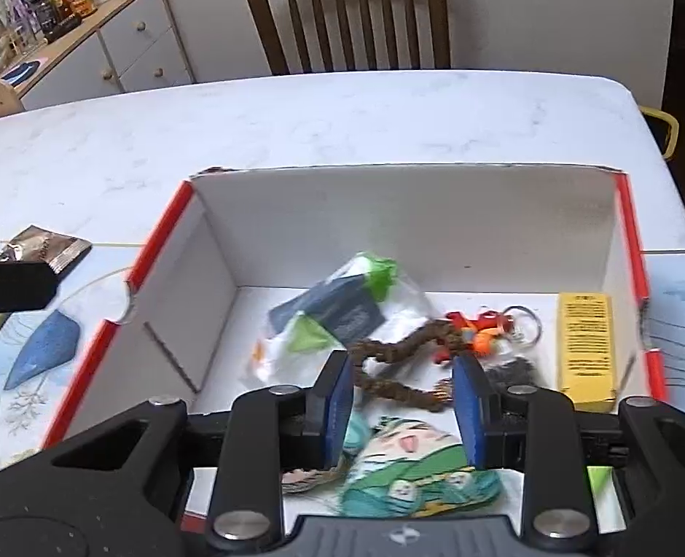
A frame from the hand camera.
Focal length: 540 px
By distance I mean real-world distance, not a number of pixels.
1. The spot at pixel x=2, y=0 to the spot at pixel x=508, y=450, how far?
About 145.6 cm apart.
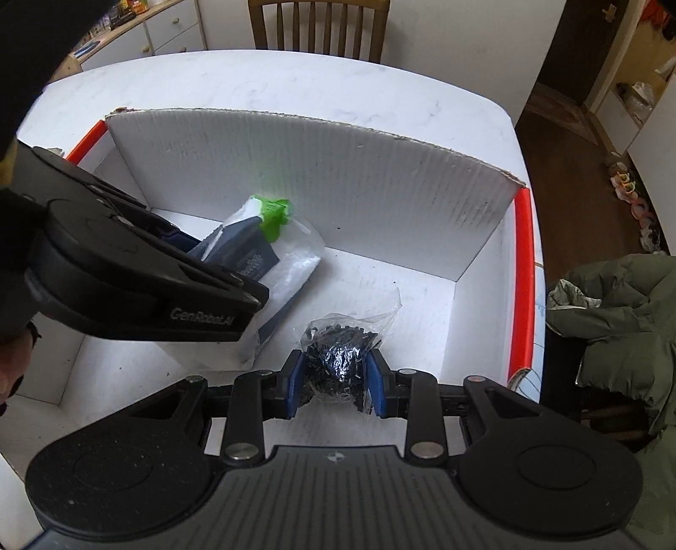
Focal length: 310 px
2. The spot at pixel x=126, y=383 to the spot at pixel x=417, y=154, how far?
About 23.9 cm apart.
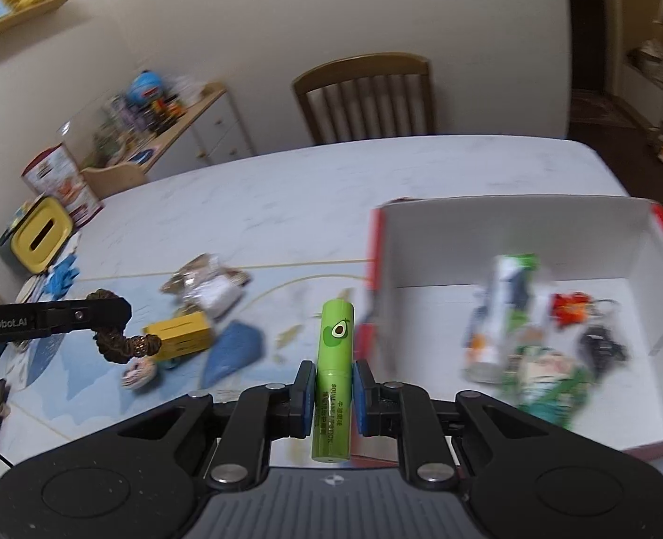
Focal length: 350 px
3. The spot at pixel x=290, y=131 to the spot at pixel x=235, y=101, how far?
About 25.2 cm apart.
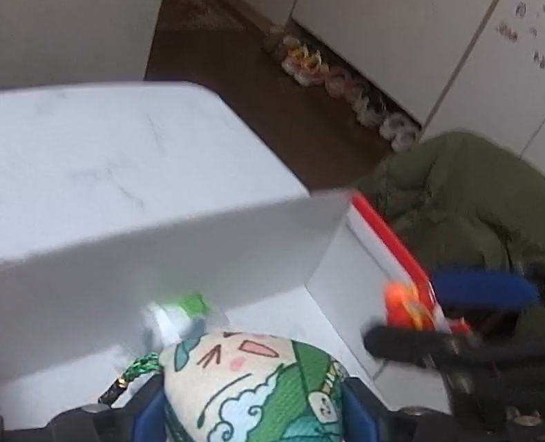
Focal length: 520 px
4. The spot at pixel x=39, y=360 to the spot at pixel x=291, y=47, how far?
About 236.8 cm apart.
